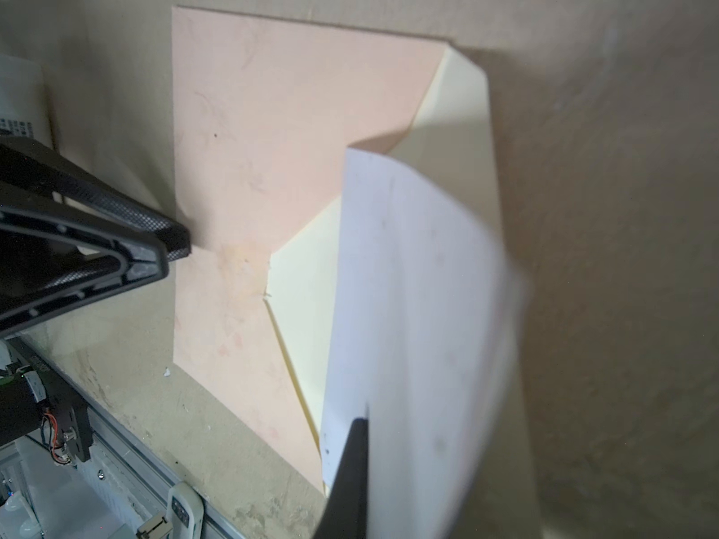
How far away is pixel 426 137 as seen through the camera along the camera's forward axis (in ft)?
0.253

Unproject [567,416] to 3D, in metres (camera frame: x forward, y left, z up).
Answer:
(0.076, -0.053, -0.035)

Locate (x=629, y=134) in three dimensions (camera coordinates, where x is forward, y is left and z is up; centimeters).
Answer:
(5.8, -5.4, 2.5)

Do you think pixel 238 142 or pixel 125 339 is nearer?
pixel 238 142

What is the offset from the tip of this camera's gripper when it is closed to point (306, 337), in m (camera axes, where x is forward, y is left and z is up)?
(0.023, 0.022, 0.025)

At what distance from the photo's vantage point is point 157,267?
0.124 metres

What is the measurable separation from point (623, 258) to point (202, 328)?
16.8 centimetres

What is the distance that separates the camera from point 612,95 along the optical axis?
0.191 feet

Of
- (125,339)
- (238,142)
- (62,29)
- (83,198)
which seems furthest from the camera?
(125,339)

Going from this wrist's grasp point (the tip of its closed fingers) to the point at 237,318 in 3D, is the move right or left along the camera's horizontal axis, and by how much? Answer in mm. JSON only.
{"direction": "left", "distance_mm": 57}

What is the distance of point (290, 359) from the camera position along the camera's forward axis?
0.127m

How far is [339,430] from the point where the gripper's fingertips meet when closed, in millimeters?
21

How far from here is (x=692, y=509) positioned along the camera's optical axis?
0.066 metres

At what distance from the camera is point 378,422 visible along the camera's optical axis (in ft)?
0.286

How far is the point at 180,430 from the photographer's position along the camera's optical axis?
20.0 centimetres

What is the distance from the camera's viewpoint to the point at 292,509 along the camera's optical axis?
0.495ft

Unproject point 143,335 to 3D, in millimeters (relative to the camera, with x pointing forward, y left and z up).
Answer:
(198, 137, -39)

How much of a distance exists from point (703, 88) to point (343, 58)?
0.257 feet

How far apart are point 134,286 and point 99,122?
4.06 inches

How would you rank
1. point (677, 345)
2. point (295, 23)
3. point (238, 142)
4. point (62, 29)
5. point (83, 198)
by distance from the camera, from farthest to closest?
point (62, 29) > point (83, 198) > point (238, 142) > point (295, 23) > point (677, 345)

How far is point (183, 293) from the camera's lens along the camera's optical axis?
15.9cm

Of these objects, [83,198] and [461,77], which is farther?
[83,198]

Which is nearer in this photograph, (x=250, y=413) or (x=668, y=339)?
(x=668, y=339)

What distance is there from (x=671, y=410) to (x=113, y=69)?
23.6cm

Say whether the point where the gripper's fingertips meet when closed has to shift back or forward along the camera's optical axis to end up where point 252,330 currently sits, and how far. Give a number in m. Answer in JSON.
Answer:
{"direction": "forward", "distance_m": 0.041}

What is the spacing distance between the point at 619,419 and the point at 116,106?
0.229 m

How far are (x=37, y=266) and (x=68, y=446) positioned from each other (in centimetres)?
29.2
